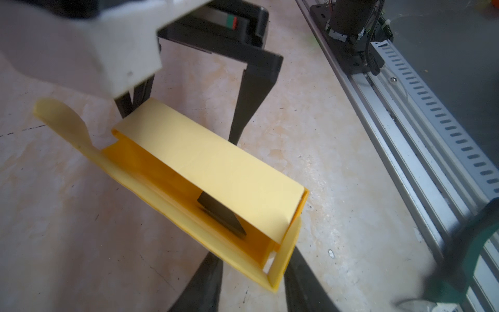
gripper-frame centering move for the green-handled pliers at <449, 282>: 18 cm to the right; 9 cm down
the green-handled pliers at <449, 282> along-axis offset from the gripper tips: 3 cm
